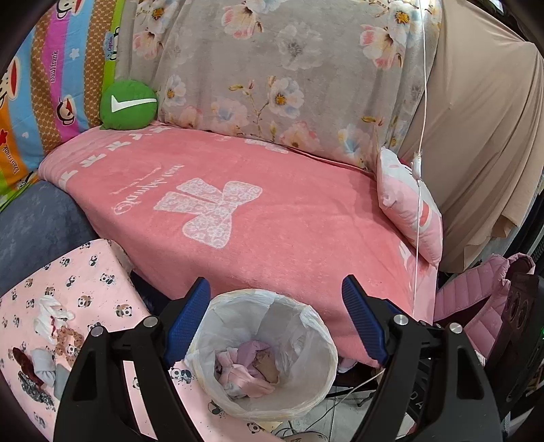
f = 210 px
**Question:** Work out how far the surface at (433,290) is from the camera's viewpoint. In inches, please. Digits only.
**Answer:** 26.1

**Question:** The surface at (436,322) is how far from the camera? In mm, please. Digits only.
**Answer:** 582

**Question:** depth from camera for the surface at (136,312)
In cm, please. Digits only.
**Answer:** 28.8

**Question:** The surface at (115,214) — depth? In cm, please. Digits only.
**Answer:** 40.0

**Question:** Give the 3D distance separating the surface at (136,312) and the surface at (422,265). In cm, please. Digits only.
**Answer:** 87.3

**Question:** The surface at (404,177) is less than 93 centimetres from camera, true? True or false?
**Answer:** True.

